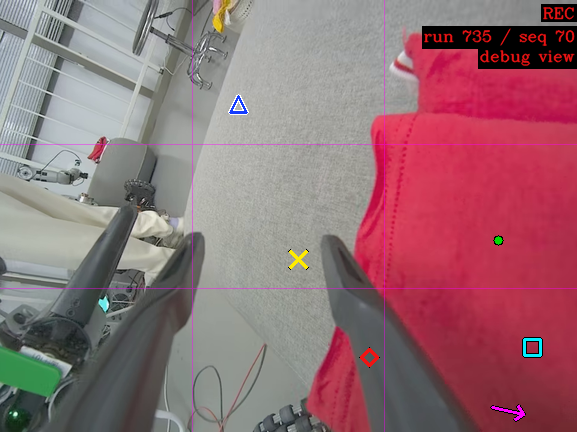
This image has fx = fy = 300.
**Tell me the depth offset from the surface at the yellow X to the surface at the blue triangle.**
about 15cm

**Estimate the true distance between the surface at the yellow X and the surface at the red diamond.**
about 15cm

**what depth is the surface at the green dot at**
about 12cm

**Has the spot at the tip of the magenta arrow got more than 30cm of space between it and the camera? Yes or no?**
no

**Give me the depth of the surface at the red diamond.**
about 7cm

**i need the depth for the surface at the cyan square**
about 11cm

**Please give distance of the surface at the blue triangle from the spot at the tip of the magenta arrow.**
about 37cm

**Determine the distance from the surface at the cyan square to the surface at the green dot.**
about 4cm

